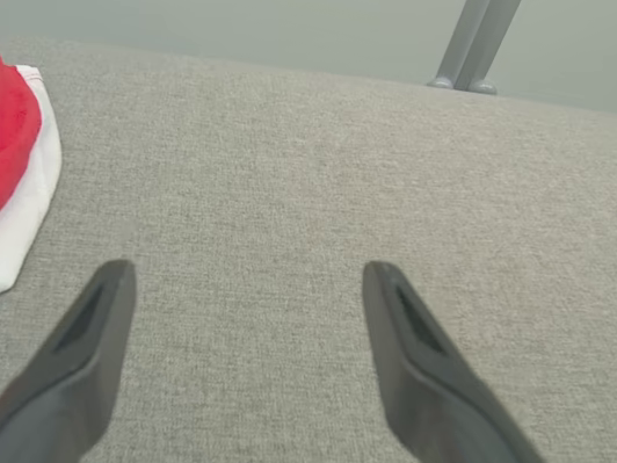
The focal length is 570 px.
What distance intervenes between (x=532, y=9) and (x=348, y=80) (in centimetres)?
44.2

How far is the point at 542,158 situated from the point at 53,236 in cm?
29.0

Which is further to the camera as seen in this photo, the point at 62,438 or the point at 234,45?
the point at 234,45

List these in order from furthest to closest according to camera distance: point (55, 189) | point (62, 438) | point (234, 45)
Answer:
1. point (234, 45)
2. point (55, 189)
3. point (62, 438)

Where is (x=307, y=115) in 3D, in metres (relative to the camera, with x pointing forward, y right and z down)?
(0.350, -0.001, -0.071)

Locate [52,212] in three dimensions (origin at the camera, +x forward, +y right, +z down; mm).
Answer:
(234, -111, -8)

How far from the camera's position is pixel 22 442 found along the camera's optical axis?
6.5cm

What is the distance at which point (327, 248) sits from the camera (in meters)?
0.255

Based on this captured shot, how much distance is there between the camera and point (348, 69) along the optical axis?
0.751 m

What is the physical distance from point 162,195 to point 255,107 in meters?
0.112

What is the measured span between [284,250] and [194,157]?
0.077 meters

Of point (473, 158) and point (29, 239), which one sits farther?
point (473, 158)

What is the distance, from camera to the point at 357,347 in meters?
0.217

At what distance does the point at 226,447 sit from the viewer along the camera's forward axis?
6.97 inches

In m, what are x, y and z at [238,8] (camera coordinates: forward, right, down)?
(0.679, -0.084, -0.268)

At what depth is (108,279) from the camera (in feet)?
0.306

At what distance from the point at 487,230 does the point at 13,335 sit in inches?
8.69

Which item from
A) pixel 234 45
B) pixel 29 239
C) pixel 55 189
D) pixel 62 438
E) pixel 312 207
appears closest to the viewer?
pixel 62 438

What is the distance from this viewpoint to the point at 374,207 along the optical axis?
0.938 feet

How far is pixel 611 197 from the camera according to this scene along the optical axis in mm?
344

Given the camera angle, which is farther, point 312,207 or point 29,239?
point 312,207

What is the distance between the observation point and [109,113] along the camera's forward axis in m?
0.305

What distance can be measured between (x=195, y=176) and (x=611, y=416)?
0.201 metres
